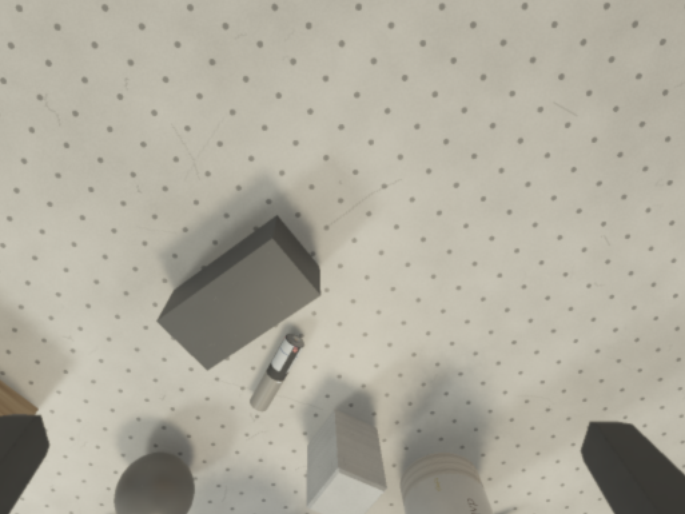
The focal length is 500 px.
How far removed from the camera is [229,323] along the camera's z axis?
0.21 metres

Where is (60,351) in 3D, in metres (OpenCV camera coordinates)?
(-0.141, 0.047, 0.242)

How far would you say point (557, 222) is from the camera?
0.751 feet

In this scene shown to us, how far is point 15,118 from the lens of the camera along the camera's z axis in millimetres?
197

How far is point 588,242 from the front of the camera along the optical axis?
23.4cm

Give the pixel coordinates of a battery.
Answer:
[277, 371]

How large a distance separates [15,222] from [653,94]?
277 millimetres

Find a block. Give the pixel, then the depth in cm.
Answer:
[242,294], 20.3 cm

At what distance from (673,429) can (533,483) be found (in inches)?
3.27

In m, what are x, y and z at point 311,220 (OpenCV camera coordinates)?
(-0.014, -0.016, 0.222)

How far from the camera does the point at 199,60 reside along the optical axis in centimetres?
19.3

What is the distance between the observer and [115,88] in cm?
19.5

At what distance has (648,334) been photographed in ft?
0.84

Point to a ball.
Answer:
(154, 494)

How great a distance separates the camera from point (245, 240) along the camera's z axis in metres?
0.22

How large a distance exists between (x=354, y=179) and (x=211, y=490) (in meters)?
0.20
